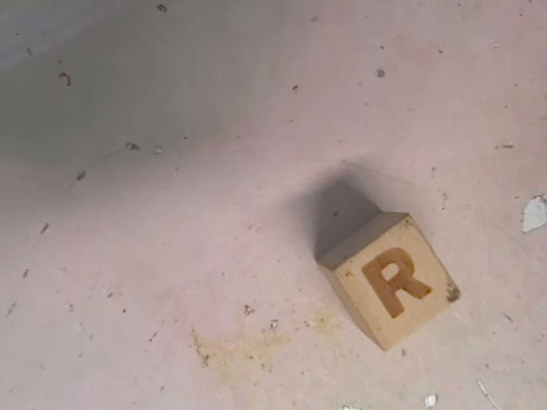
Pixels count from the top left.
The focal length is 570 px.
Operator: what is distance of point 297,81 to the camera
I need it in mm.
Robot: 207
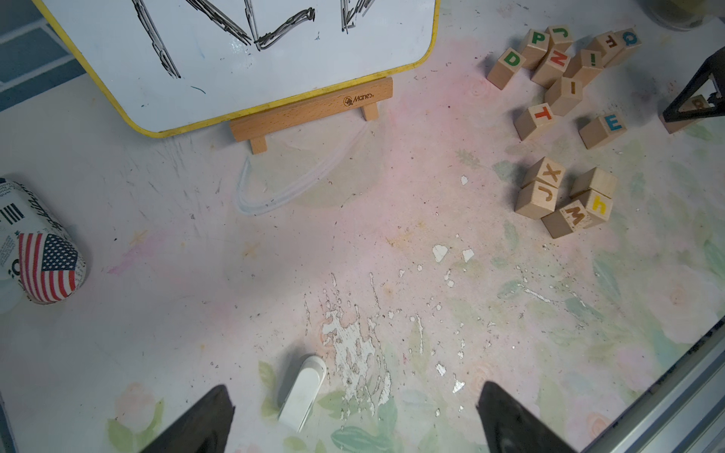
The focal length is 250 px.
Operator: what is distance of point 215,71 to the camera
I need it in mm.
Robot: 252
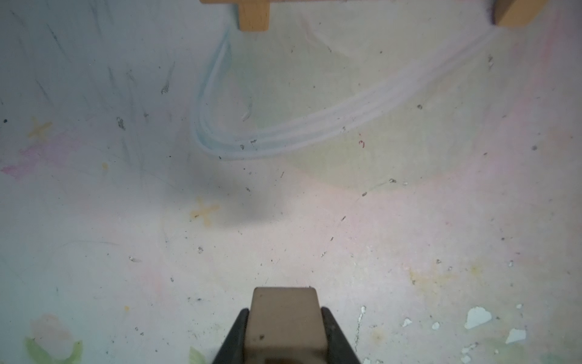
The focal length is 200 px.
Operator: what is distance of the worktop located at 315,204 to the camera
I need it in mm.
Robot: 154
